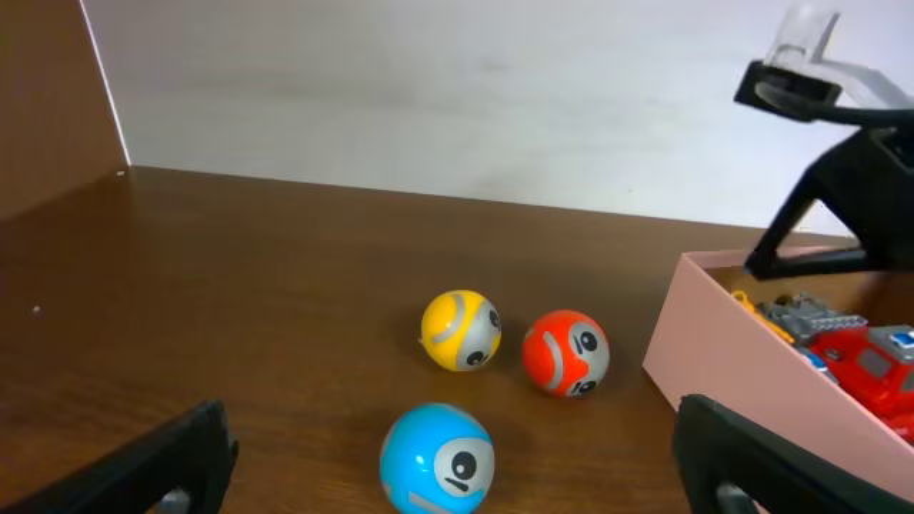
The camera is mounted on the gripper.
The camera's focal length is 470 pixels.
* **required vertical end effector shift to the balls, wrist frame:** 12 cm down
* **fingertip line-up move for the blue ball:** 1 cm left; 11 cm down
* **end effector to the blue ball axial:** 8 cm
* **the balls forward offset from the jaw tips along the gripper's pointing direction:** 8 cm
